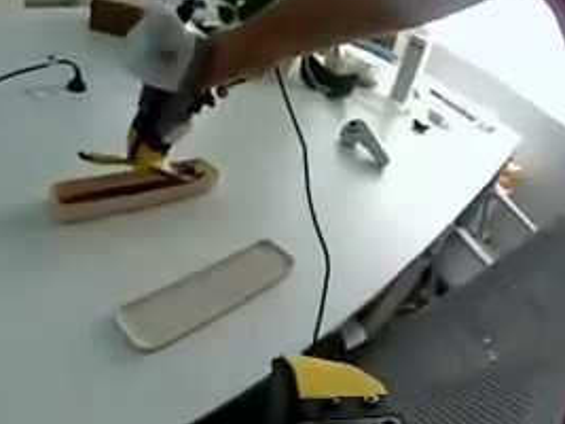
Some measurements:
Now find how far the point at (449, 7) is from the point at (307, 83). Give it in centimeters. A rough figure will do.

87 cm.

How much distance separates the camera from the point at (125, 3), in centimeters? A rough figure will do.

102 cm.

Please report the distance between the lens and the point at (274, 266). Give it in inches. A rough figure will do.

21 in.

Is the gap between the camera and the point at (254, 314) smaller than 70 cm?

Yes.

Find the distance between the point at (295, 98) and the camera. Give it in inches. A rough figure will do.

42 in.

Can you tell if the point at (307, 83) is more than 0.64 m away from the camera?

Yes.

